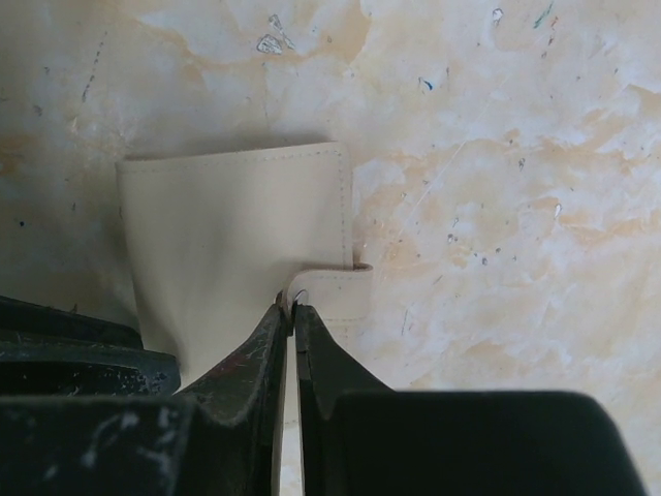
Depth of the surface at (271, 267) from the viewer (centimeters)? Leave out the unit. 14.9
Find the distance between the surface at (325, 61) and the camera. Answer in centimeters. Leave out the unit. 15.1
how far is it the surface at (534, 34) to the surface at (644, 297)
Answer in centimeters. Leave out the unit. 14.6
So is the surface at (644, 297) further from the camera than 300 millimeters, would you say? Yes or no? No
